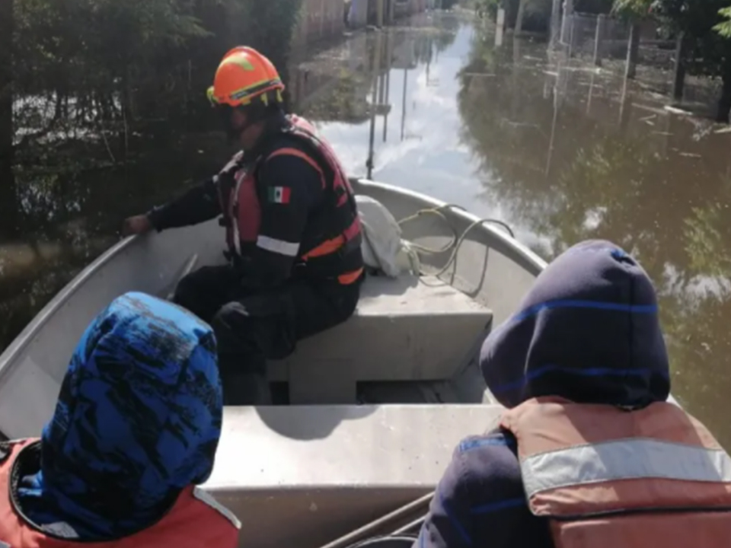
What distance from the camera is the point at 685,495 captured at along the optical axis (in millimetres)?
1507

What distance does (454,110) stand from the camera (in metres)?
19.1

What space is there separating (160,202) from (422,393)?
6.79m

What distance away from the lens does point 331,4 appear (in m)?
35.0

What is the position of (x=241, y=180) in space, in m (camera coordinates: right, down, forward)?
(-0.59, -0.45, 4.06)

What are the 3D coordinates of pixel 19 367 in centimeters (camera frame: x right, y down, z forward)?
(-140, 38, 344)

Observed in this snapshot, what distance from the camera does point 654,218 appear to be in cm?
1036

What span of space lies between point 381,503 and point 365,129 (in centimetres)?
1363

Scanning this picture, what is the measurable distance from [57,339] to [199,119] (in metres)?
11.8

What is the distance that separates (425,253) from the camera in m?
5.88

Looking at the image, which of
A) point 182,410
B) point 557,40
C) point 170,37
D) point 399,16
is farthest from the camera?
point 399,16

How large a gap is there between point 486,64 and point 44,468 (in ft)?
93.3

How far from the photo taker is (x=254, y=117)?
3971 mm

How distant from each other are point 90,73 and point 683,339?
25.9ft

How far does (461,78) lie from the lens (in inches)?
995

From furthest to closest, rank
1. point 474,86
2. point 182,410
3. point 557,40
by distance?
1. point 557,40
2. point 474,86
3. point 182,410

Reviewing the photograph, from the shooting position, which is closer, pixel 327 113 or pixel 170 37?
pixel 170 37

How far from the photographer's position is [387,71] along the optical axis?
81.7 feet

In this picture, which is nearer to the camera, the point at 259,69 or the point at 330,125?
the point at 259,69

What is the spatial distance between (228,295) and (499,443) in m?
2.86

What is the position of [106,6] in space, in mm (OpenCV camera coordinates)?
(-3242, -3347, 10644)

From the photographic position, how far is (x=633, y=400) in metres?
1.63

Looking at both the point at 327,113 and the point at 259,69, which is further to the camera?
the point at 327,113
